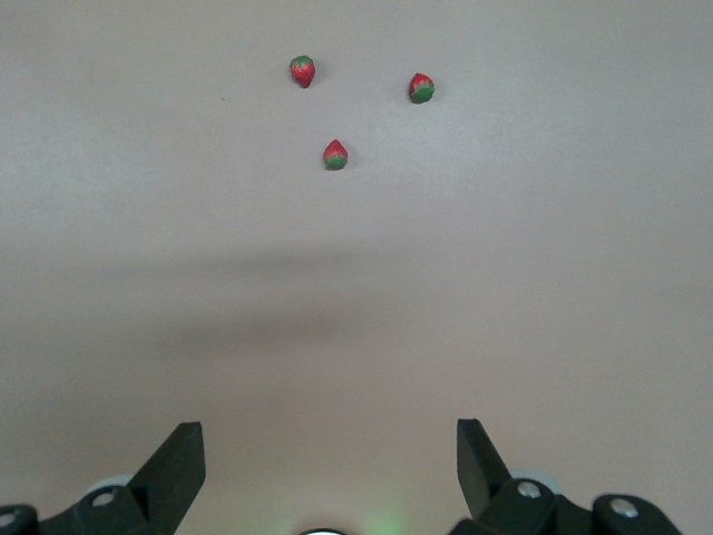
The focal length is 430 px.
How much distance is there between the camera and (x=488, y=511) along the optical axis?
0.101m

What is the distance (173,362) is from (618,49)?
755 millimetres

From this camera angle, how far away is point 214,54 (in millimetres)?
569

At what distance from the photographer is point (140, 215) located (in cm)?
60.8

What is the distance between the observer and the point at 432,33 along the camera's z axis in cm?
55.9

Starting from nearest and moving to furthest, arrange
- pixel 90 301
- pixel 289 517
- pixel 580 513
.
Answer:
1. pixel 580 513
2. pixel 90 301
3. pixel 289 517

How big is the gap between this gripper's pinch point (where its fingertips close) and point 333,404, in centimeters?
51.5

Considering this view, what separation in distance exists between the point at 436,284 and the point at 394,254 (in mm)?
74

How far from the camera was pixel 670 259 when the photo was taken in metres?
0.608

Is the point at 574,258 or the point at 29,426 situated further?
the point at 29,426

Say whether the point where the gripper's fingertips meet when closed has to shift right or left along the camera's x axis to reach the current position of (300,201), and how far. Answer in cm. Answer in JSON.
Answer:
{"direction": "left", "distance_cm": 7.1}

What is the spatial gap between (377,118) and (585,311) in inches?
16.03

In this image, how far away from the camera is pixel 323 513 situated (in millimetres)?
699

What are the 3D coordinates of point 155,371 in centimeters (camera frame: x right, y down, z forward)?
(-30.9, 15.5, 64.9)

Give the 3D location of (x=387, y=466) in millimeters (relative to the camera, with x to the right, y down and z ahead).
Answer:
(44, 312, 679)

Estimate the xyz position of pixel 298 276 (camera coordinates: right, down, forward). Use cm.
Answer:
(-8.8, 1.1, 62.2)

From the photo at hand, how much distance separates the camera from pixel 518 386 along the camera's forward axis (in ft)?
2.131

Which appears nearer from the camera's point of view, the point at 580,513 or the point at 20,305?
the point at 580,513

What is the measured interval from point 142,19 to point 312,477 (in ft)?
2.311

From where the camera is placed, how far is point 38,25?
56.3 centimetres

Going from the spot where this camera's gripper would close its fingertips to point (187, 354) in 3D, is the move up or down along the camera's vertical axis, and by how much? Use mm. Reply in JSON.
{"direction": "down", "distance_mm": 69}

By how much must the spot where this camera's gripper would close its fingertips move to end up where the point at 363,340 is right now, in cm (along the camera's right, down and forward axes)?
(1.7, 4.5, 47.4)

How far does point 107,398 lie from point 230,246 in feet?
1.024

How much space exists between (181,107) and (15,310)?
392 millimetres

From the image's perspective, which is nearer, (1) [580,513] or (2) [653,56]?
(1) [580,513]

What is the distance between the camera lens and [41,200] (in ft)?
1.985

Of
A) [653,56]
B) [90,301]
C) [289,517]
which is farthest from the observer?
[289,517]
